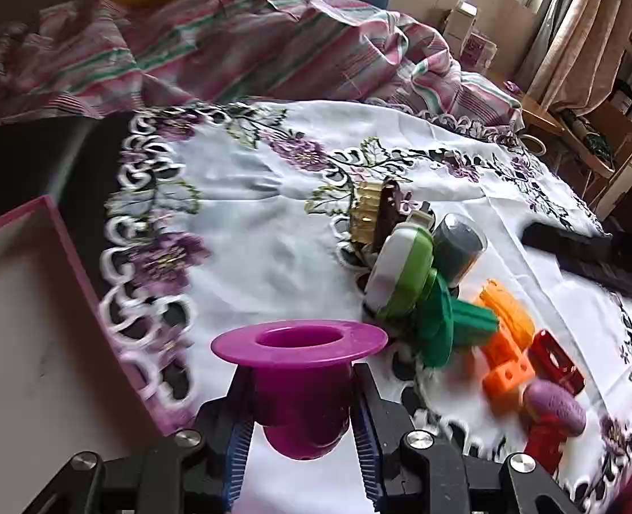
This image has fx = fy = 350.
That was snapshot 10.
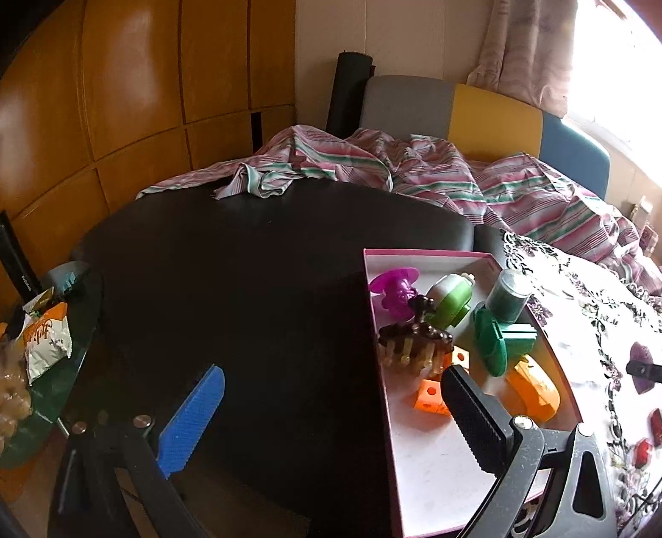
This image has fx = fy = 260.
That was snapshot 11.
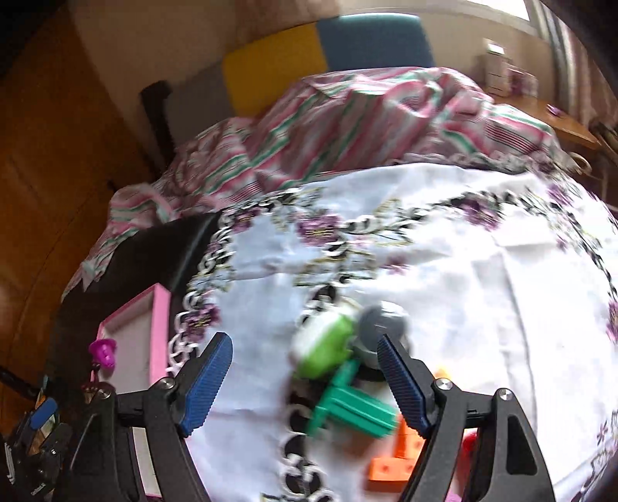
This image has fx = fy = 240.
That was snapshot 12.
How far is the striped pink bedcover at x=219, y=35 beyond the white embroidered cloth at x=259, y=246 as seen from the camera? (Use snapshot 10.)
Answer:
25.7 centimeters
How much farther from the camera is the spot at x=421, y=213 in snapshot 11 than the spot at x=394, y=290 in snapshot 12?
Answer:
26.0 centimeters
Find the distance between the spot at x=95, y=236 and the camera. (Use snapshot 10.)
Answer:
22.8 centimeters
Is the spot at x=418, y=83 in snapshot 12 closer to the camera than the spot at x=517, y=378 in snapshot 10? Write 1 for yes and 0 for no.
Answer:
0
